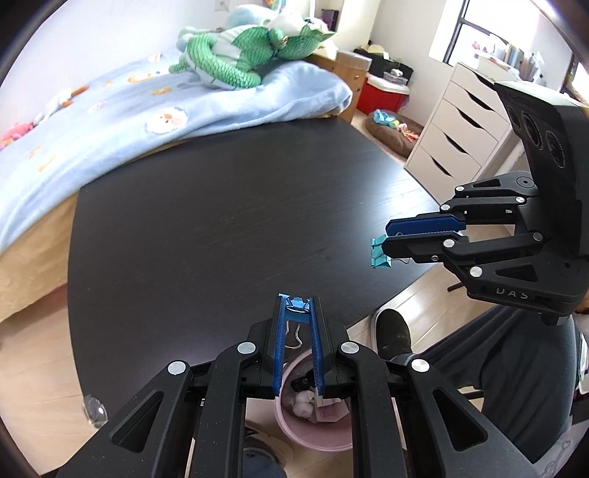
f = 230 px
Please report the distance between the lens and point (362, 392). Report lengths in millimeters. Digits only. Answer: 56
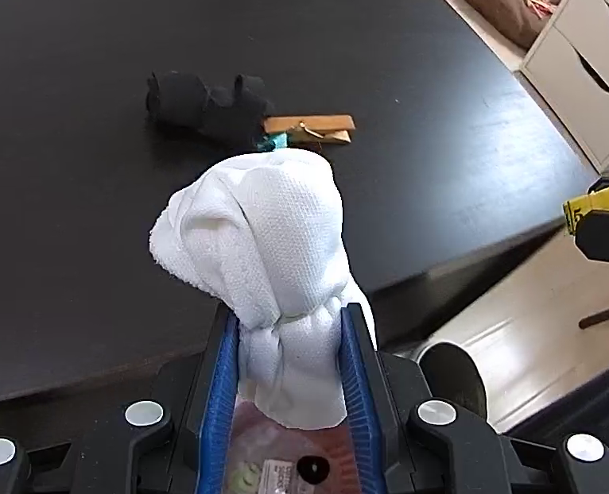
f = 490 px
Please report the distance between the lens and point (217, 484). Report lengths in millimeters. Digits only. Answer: 79
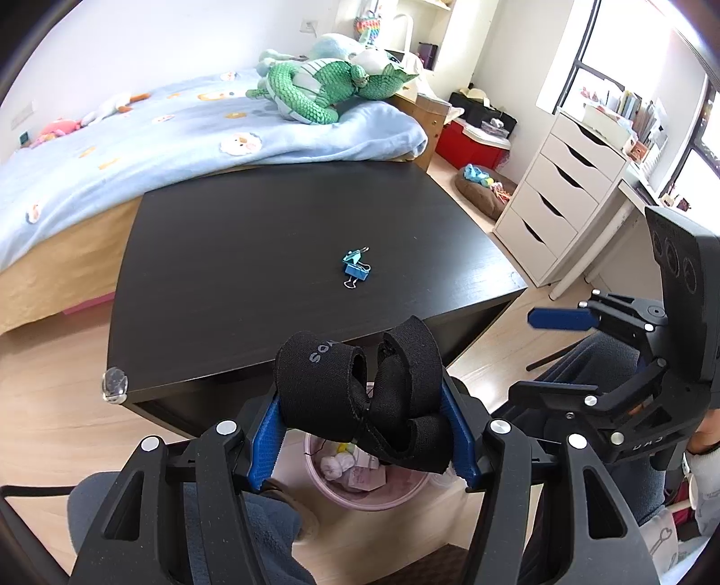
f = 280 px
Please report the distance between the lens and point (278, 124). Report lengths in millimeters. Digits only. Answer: 500
